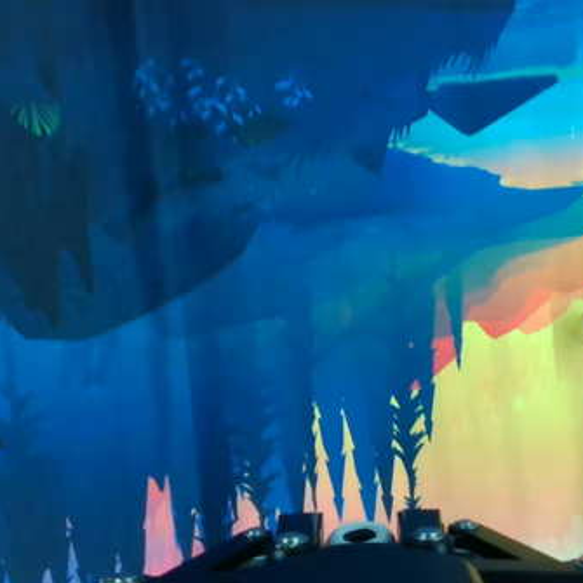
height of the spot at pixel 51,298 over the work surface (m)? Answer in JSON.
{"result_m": 0.000}
